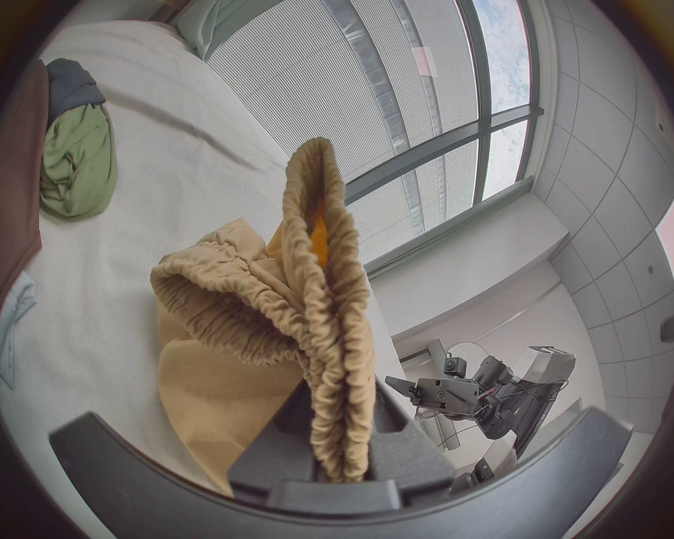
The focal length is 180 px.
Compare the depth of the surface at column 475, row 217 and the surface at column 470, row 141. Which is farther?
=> the surface at column 475, row 217
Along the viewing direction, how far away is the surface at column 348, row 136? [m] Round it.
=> 1.0 metres
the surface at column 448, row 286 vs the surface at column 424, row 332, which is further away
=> the surface at column 424, row 332
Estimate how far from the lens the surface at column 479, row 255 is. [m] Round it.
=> 1.7 metres
